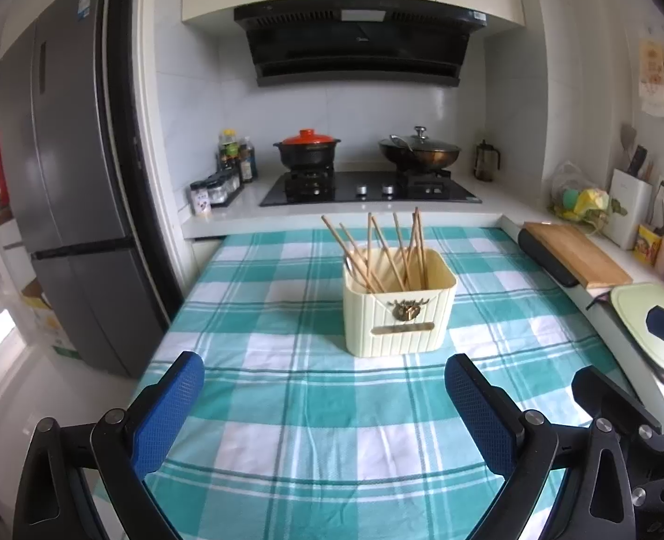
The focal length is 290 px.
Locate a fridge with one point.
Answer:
[73,197]

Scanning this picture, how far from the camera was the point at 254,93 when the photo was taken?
3.647 ft

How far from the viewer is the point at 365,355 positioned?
0.43m

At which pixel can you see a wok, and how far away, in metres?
(419, 153), 0.886 metres

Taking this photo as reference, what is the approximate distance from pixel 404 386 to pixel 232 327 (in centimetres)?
32.0

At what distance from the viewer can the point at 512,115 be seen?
91.3 centimetres

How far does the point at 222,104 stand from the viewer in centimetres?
111.8

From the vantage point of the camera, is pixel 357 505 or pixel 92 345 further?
pixel 92 345

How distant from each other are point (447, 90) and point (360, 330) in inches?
49.75

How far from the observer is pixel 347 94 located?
1127mm

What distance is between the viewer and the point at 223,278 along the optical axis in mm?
654

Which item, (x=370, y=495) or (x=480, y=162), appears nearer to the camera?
(x=370, y=495)

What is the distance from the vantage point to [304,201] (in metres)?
0.92

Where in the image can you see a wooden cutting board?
[577, 253]

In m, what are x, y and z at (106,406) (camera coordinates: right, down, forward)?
(-1.192, 0.729, 1.054)

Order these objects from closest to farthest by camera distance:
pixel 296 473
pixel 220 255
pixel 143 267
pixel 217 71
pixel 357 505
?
pixel 357 505
pixel 296 473
pixel 220 255
pixel 143 267
pixel 217 71

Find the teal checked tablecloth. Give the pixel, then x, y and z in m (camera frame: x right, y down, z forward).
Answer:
[316, 407], at (-0.020, 0.189, 0.364)

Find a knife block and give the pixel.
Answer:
[629,213]

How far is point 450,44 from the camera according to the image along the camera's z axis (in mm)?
836

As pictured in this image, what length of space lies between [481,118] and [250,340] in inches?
55.57

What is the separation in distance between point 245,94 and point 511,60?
1196mm

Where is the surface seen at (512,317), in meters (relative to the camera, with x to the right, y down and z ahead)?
(0.358, 0.093, 0.485)

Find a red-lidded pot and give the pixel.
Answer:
[309, 150]
